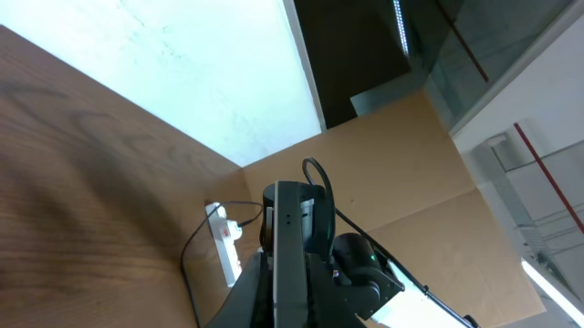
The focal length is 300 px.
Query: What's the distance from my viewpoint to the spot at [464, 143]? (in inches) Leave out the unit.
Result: 109.2
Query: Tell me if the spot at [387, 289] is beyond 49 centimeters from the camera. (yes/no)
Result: no
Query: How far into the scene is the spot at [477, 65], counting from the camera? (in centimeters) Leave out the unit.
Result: 230.6
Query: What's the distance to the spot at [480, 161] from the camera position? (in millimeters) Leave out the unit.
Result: 3092
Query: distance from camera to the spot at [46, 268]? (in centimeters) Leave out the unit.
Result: 31.6
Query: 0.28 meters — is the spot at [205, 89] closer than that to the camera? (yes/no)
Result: no
